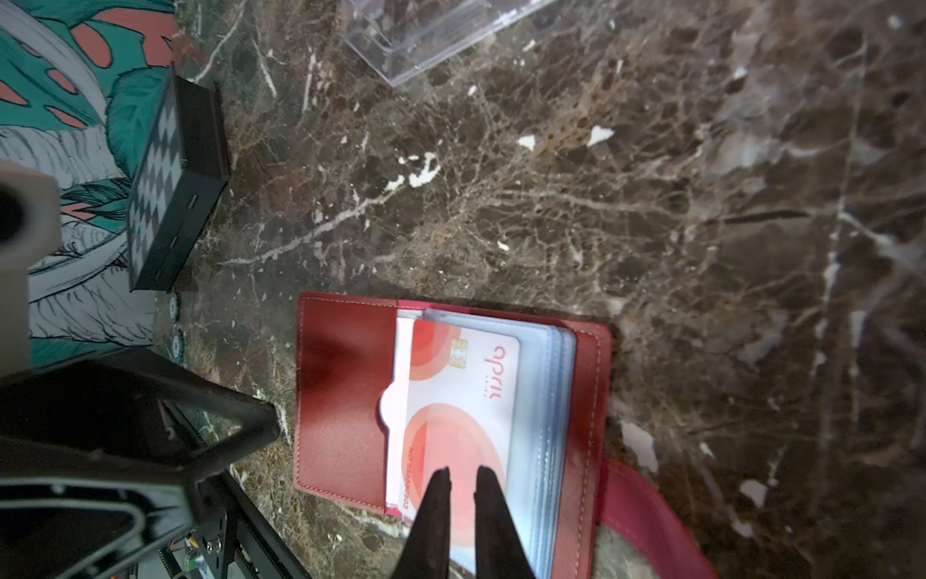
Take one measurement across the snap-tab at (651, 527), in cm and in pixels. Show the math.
Actual size ~ 1.7 cm
Edge pixels: (634, 548), (669, 507)
Size in pixels = sqrt((669 - 634)**2 + (548 - 507)**2) = 54 px
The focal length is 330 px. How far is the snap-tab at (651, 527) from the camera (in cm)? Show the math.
Depth = focal length * actual size / size in pixels = 330 * 1.7 / 54 = 10.4 cm
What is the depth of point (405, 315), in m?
0.157
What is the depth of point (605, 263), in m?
0.113
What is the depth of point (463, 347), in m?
0.136
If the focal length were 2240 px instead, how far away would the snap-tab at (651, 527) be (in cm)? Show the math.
Depth = focal length * actual size / size in pixels = 2240 * 1.7 / 54 = 70.5 cm
